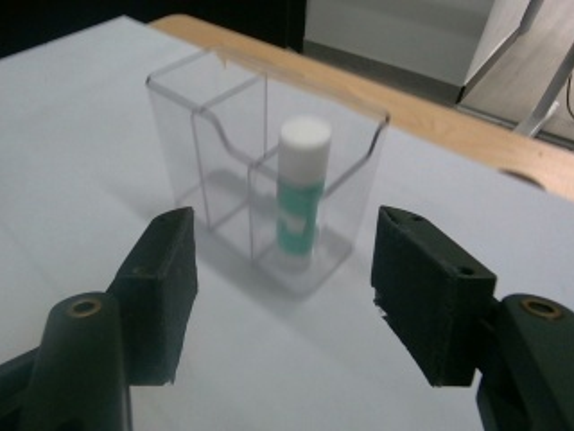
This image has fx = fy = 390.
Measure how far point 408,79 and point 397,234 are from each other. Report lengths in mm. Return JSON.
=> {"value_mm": 1631}
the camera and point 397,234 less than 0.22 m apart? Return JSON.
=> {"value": true}
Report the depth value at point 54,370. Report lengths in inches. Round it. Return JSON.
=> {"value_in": 2}
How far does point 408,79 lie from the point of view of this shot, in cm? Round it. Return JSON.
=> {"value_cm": 157}
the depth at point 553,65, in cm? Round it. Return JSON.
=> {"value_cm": 177}
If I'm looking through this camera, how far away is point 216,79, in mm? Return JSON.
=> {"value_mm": 249}
